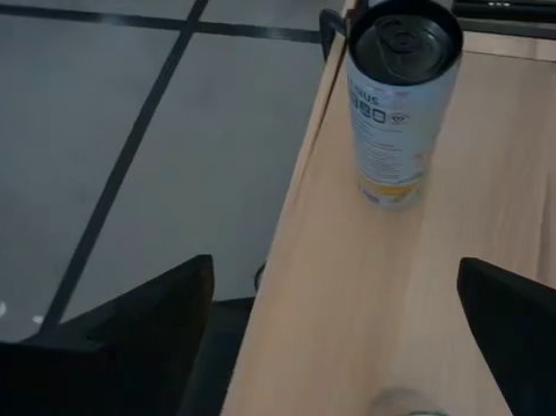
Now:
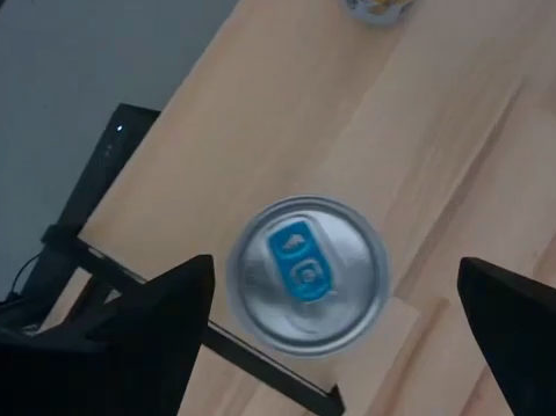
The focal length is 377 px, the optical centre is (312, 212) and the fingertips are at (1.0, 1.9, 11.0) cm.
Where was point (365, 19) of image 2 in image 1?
[390, 206]
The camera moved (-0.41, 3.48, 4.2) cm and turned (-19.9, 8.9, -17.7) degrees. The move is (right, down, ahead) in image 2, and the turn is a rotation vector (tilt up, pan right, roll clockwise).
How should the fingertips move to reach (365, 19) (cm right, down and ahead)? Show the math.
Match in image 1: (390, 206)
Lens distortion: small
Corrected for the turn = (390, 206) rotated by (19.9, -8.9, 17.7) degrees = (352, 89)
Disparity in y = 89 - 19 = 70 px
Pixels from centre = 89 - 212 = -123 px
Depth = (focal length · move down - pixels from centre · move ahead) / disparity = (377 · 3.48 - (-123) · 4.2) / 70 = (1311.96 - (-516.6)) / 70 = 1828.56 / 70 = 26.1 cm
Right of the camera = (x - centre x) · depth / focal length = (365 - 312) · 26.1 / 377 = 3.7 cm
Down from the camera = (y - centre y) · depth / focal length = (19 - 212) · 26.1 / 377 = -13.4 cm
Offset = (right, down, depth) - fingertips = (3.7, -13.4, 26.1) - (1.0, 1.9, 11.0) = (2.7, -15.3, 15.1) cm
Is that point where the fingertips would close? no
